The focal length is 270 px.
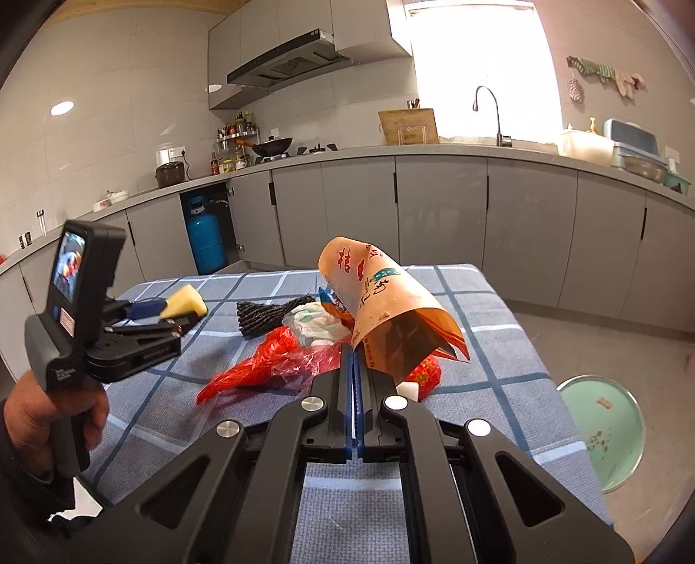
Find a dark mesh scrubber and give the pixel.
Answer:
(269, 316)

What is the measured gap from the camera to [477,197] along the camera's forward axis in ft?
3.351

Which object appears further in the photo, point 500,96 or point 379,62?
point 379,62

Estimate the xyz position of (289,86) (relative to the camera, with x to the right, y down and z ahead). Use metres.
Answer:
(-0.493, -1.665, 1.757)

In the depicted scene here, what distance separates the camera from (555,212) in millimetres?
853

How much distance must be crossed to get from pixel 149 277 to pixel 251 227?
810 millimetres

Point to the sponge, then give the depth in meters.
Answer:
[188, 301], 0.244 meters

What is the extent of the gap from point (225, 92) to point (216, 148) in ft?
1.818

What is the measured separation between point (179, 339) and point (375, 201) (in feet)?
4.023

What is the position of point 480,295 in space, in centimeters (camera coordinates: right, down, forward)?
(22.6, 1.7, 41.8)

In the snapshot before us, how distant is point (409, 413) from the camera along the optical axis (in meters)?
0.073

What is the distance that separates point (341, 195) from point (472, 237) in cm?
69.6

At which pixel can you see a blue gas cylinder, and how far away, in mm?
(206, 241), 1766 mm

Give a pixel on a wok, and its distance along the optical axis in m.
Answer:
[271,145], 1.670 m

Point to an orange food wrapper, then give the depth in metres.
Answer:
(391, 312), 0.109 metres

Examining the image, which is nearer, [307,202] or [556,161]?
[556,161]

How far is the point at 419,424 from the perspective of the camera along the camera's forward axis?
6.8 cm

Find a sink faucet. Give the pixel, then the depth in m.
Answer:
[500,138], 1.162 m

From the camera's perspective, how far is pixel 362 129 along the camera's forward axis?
5.470ft

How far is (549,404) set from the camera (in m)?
0.200

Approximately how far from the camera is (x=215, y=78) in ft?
5.433

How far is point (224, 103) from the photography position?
5.919 feet

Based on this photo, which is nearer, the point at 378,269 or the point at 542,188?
the point at 378,269
